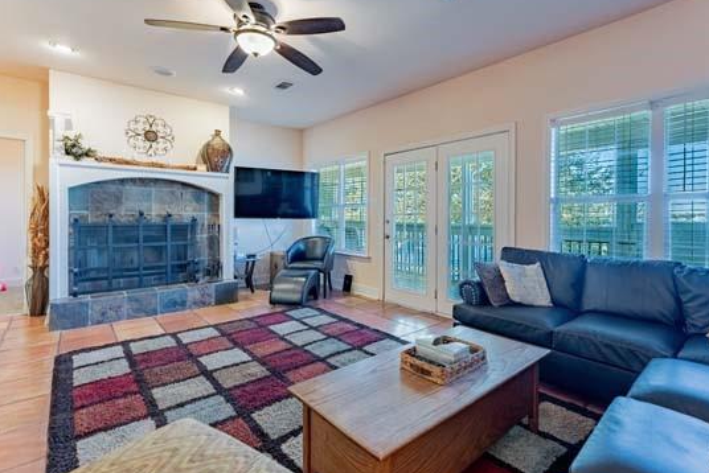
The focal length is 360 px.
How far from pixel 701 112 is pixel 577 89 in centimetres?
87

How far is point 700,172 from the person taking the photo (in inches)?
95.2

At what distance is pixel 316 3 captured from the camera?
259 centimetres

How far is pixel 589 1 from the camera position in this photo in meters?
2.43

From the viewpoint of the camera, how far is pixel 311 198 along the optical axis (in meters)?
5.74

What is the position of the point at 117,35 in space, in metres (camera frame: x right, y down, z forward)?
(-2.02, -1.73, 3.18)

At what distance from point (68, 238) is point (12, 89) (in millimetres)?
1890

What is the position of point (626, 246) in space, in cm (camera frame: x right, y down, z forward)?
(220, 8, 281)

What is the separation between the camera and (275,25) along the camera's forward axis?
2512 millimetres

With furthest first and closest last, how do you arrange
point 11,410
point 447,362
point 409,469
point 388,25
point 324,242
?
point 324,242, point 388,25, point 11,410, point 447,362, point 409,469

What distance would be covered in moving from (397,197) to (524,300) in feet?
7.68

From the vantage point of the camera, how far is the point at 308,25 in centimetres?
241

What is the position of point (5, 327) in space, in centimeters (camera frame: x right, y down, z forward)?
(-348, 90, 394)

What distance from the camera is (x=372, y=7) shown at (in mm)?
2621

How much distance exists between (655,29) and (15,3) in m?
4.71

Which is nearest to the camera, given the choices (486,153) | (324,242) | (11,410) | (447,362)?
(447,362)

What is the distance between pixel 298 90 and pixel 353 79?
0.80 m

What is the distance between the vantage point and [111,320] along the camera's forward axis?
13.5 ft

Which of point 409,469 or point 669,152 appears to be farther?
point 669,152

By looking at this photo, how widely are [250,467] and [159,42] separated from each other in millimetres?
3551

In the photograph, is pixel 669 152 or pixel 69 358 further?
pixel 69 358

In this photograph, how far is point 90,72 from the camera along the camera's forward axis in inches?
159

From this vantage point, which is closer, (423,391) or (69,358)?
(423,391)
